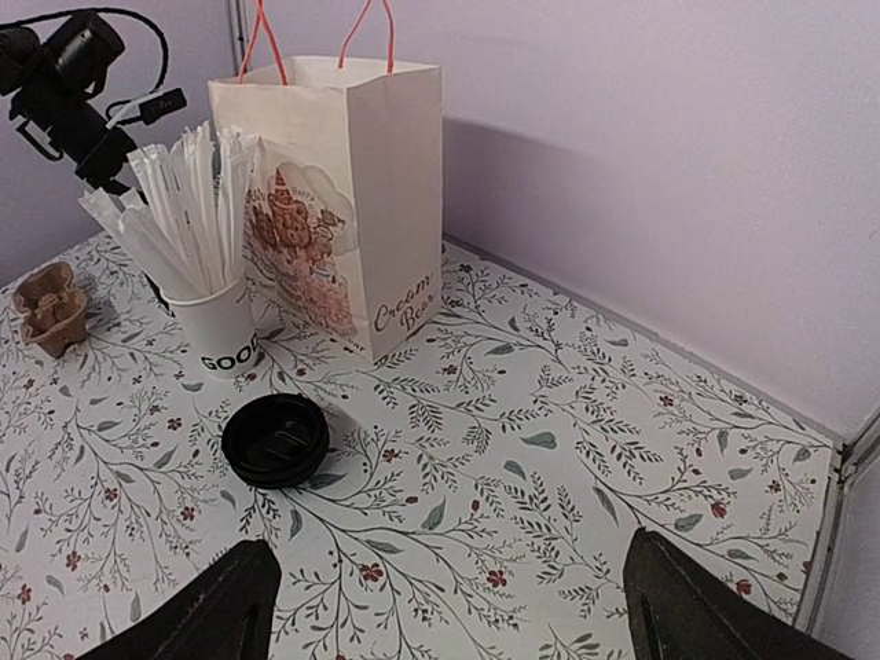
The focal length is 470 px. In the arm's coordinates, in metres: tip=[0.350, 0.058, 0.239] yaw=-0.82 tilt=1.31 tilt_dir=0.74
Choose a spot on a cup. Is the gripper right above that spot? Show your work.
Cup: at (215, 322)
Spot straight below the gripper: below the image
Offset right in the image: about -0.201 m
Offset up in the image: about 0.268 m
Image right, in the arm's axes = (cos(yaw), sin(yaw)) = (cos(-0.82), sin(-0.82)) = (0.682, -0.731)
Image up, in the arm's axes = (-sin(yaw), cos(yaw)) = (0.731, 0.682)
Move = offset right * image right + offset up * image up = -0.201 * (0.682, -0.731) + 0.268 * (0.731, 0.682) = (0.059, 0.330) m
Goal = tip + move = (0.350, 0.058) + (0.059, 0.330) = (0.409, 0.388) m
Length of the move = sqrt(0.059^2 + 0.330^2) = 0.335 m
Lined up (within 0.02 m)? 0.335 >= 0.02, so no
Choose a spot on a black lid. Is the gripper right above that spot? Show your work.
Black lid: at (277, 439)
Spot straight below the gripper: below the image
Offset right in the image: about -0.137 m
Offset up in the image: about 0.192 m
Image right, in the arm's axes = (cos(yaw), sin(yaw)) = (cos(-0.82), sin(-0.82)) = (0.682, -0.731)
Image up, in the arm's axes = (-sin(yaw), cos(yaw)) = (0.731, 0.682)
Move = offset right * image right + offset up * image up = -0.137 * (0.682, -0.731) + 0.192 * (0.731, 0.682) = (0.047, 0.231) m
Goal = tip + move = (0.350, 0.058) + (0.047, 0.231) = (0.397, 0.289) m
Length of the move = sqrt(0.047^2 + 0.231^2) = 0.236 m
Lined up (within 0.02 m)? 0.236 >= 0.02, so no
